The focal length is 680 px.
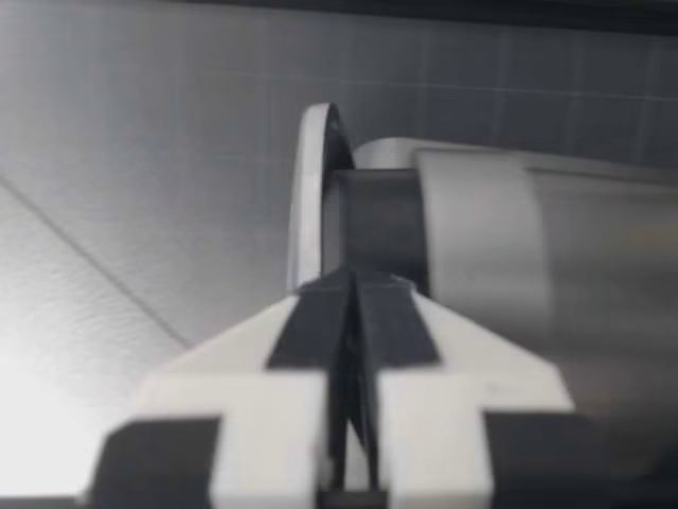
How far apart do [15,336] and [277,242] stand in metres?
0.18

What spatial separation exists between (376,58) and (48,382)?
0.30m

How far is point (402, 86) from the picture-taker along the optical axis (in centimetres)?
40.4

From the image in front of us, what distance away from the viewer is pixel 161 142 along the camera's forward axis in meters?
0.41

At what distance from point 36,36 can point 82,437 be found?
0.26 m

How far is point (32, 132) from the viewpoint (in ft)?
1.33

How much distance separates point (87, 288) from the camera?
435 millimetres

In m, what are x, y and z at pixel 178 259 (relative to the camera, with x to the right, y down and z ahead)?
(-0.116, 0.005, 0.434)

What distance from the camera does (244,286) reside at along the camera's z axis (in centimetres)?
44.2

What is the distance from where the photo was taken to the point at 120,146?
41.0cm

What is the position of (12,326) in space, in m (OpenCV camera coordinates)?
(-0.225, 0.049, 0.437)

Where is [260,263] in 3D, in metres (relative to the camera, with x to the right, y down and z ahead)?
(-0.065, 0.008, 0.439)

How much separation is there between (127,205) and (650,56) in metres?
0.33

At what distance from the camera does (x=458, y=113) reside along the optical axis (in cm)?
40.9

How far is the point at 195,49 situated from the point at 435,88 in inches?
5.62

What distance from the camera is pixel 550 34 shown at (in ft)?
1.28

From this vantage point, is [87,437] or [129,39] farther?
[87,437]

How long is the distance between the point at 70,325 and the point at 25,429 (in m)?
0.08

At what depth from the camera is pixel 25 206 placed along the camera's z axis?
418mm
